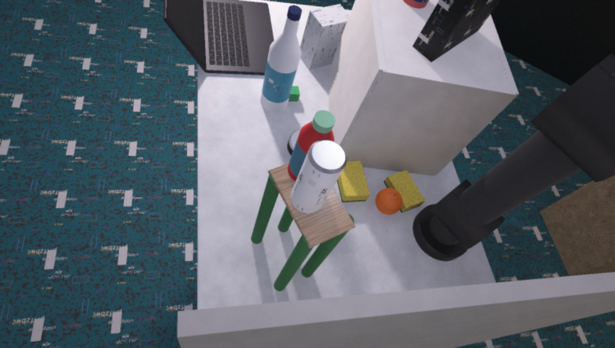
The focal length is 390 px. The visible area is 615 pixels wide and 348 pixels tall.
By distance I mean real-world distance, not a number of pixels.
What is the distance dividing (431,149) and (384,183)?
0.482 feet

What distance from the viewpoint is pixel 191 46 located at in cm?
101.7

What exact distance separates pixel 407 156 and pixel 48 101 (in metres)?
1.856

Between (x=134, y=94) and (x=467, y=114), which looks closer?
(x=467, y=114)

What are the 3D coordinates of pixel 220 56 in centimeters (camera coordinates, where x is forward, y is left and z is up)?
(111.4, 24.5, 33.3)

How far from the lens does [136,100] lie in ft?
6.868

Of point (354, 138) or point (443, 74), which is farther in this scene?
point (354, 138)

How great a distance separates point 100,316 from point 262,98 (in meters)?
1.149

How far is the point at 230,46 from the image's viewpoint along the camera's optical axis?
1.141 m

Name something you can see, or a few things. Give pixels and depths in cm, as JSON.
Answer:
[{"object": "sponge", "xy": [405, 190], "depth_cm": 100.3}, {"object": "can", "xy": [318, 175], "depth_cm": 51.8}, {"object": "bottle", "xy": [282, 64], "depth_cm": 92.4}]

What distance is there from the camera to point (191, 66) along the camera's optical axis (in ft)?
7.528

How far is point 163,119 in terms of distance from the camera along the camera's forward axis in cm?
207.0

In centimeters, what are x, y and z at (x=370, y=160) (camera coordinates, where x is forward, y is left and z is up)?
(102.1, -16.3, 3.5)

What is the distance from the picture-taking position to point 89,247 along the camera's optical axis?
1.674 metres

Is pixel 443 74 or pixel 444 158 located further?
pixel 444 158

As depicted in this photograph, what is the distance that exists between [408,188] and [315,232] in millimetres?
475

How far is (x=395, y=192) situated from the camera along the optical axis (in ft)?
3.141

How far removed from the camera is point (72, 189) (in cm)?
178.0
